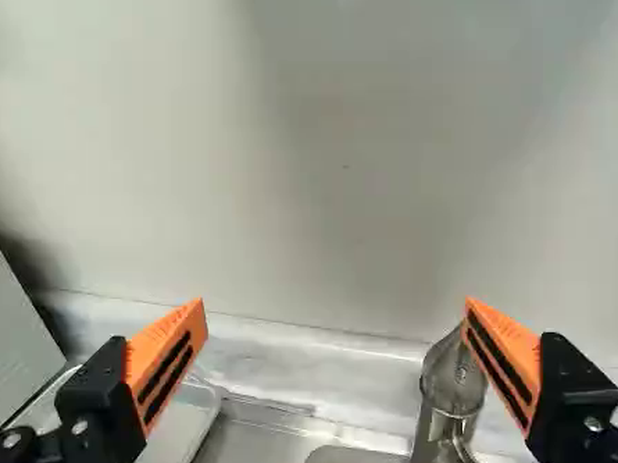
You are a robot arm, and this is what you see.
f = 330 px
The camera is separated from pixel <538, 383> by 4.4 inches.
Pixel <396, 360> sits 14.1 inches from the camera.
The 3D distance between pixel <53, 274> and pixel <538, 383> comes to 22.5 inches.
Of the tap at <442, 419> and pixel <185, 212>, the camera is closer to the tap at <442, 419>.
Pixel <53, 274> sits 19.0 inches from the camera.
